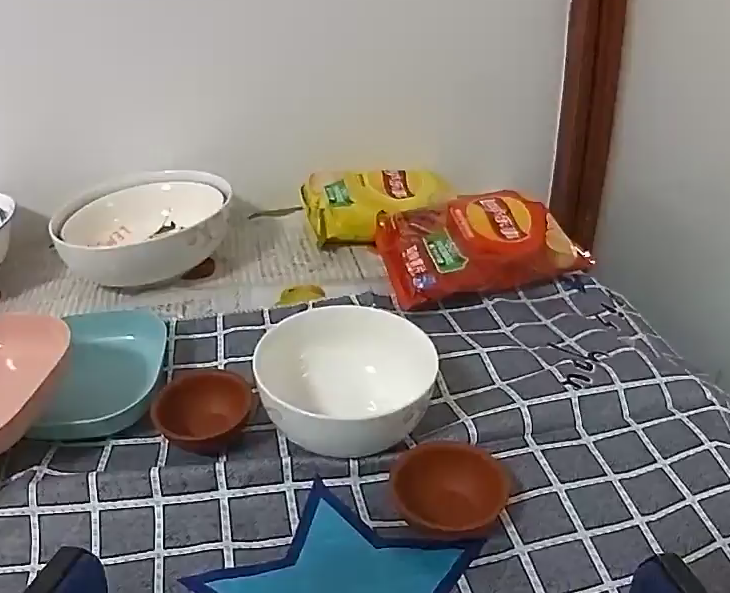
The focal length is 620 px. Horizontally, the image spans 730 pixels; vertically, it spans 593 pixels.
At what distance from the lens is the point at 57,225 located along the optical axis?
0.59 metres

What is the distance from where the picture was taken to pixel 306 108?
70.6 centimetres

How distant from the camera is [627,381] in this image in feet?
1.47

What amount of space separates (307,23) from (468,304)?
369mm

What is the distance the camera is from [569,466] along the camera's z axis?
1.283 feet

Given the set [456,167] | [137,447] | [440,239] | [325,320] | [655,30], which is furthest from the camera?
[456,167]

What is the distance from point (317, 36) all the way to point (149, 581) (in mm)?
586

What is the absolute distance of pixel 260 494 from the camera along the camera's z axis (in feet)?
1.22

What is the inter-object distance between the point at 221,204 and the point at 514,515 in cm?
42.5

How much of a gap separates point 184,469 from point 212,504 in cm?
2.9

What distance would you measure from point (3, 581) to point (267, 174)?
0.55 metres

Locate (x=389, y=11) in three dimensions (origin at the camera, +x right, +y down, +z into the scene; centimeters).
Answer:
(2.8, -33.5, 66.7)

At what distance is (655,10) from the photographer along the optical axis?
1.972 feet

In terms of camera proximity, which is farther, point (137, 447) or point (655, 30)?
point (655, 30)

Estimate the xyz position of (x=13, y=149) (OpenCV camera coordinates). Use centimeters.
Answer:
(-41.3, -18.7, 63.3)

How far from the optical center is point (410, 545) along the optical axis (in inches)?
13.33

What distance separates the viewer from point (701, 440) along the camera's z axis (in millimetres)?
397

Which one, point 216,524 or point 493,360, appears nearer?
point 216,524

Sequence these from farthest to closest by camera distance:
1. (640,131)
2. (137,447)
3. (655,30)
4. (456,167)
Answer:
(456,167) > (640,131) > (655,30) > (137,447)

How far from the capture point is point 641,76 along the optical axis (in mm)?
651

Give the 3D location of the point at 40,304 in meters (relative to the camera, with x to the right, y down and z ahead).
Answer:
(-0.332, 0.000, 0.572)

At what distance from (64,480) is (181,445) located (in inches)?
3.32
